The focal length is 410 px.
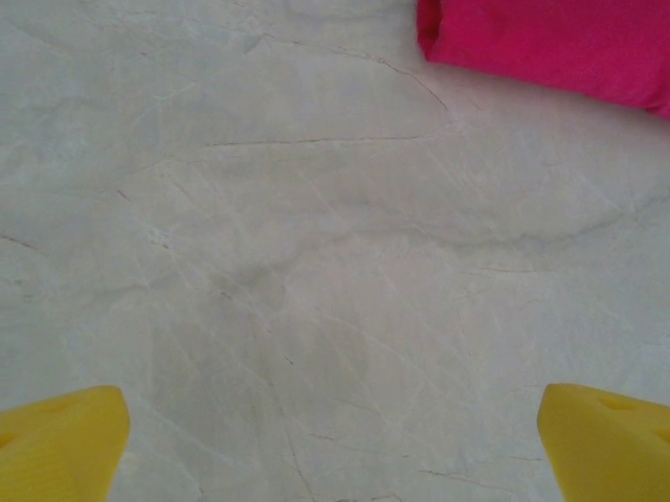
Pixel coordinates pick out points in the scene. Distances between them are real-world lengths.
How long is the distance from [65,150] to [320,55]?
0.389 ft

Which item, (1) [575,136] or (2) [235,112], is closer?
(2) [235,112]

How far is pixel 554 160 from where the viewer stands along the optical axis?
0.212m

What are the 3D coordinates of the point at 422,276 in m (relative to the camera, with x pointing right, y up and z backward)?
(0.043, -0.011, -0.191)

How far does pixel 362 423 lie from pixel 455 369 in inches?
1.96

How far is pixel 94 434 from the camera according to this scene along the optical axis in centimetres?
8.2

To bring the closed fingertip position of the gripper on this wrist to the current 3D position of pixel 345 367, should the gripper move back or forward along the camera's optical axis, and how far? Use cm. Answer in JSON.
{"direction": "forward", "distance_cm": 8.8}

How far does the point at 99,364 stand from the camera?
0.162 meters

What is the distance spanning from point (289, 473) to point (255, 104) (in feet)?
0.528

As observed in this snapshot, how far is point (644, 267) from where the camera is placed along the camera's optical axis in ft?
0.711

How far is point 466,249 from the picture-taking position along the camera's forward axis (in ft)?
0.647

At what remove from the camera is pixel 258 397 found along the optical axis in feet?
0.565

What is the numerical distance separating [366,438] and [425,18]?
0.648ft

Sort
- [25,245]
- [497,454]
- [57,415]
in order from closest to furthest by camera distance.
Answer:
1. [57,415]
2. [25,245]
3. [497,454]

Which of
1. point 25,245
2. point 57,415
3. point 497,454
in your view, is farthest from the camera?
point 497,454

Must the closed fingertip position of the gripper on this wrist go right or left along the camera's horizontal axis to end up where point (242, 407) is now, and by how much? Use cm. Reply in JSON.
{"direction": "left", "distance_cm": 3.7}

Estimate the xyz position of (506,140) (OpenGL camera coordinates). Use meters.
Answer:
(0.090, 0.057, -0.207)

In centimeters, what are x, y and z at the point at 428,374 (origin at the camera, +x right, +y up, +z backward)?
(4.6, -5.6, -18.7)

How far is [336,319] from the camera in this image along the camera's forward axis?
182 mm

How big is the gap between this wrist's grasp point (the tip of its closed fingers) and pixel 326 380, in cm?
8.8

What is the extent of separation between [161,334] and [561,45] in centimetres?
22.0

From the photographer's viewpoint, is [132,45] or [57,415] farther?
[132,45]

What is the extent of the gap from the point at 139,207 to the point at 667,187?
0.272m

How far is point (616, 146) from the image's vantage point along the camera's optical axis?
0.723ft

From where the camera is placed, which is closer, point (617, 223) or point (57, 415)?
point (57, 415)

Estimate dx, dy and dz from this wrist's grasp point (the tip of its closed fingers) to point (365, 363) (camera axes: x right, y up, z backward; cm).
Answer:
(1.6, -1.4, -9.0)

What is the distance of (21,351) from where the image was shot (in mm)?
157
